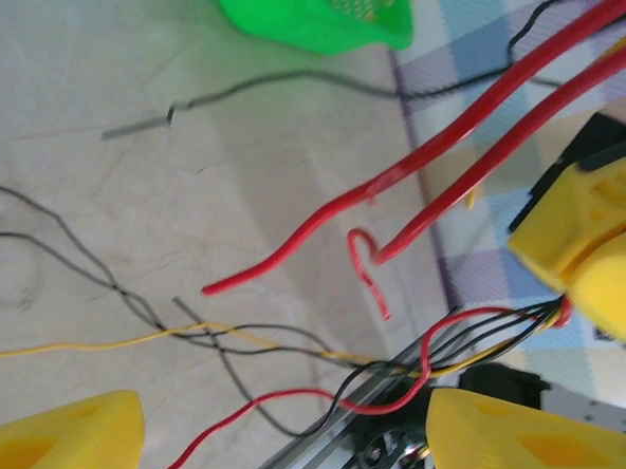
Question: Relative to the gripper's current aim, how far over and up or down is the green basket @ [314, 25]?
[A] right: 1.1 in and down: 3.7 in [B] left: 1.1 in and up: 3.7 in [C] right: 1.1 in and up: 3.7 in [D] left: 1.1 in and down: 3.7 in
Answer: C

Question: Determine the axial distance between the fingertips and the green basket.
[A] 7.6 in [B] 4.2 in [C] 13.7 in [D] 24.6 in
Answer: C

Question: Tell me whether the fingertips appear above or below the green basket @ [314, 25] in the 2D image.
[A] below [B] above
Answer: A

